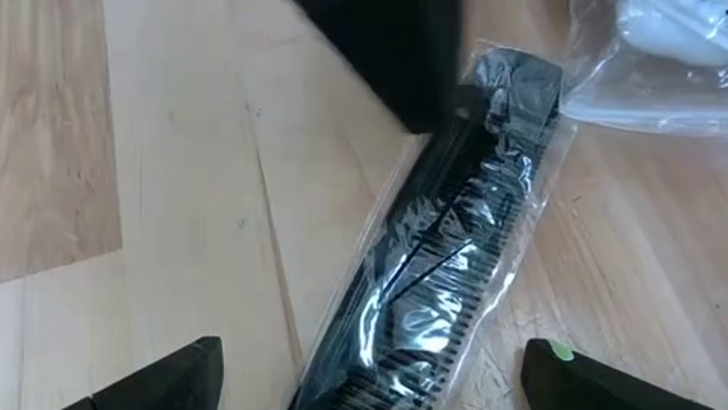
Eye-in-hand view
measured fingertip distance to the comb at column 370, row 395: 9 millimeters
